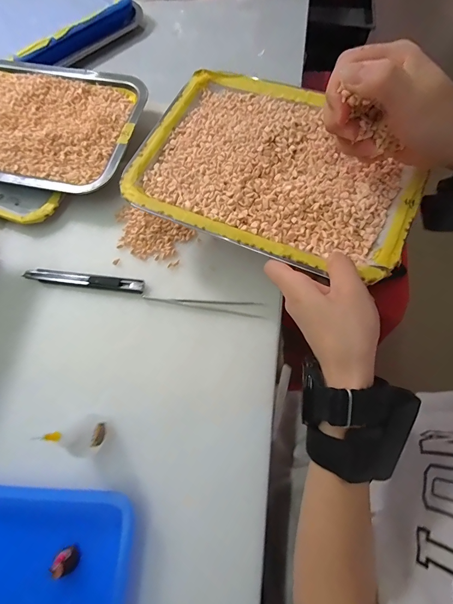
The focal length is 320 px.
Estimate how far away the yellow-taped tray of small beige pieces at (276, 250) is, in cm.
30.4
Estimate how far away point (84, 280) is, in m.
0.349
